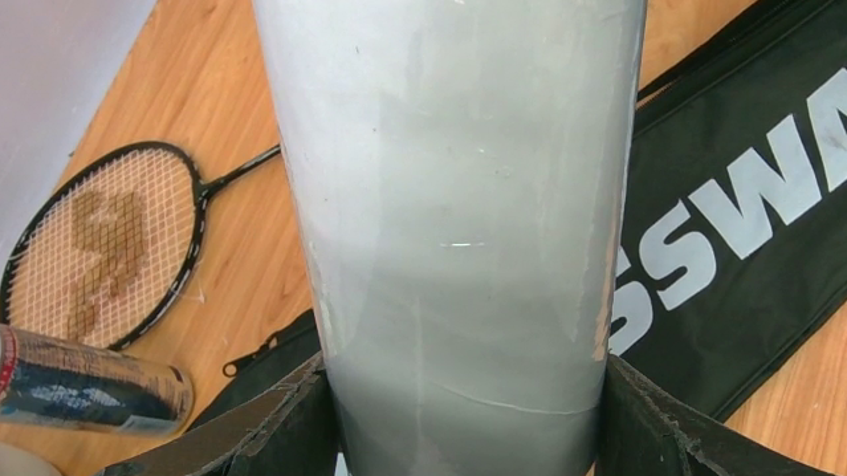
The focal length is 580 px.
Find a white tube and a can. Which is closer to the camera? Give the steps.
White tube: pixel (455, 76), depth ≈ 7.7 cm
Can: pixel (21, 377), depth ≈ 30.7 cm
Depths: 7.7 < 30.7
Closer to the camera: white tube
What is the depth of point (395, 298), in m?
0.094
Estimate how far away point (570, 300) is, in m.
0.098
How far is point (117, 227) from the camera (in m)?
0.496
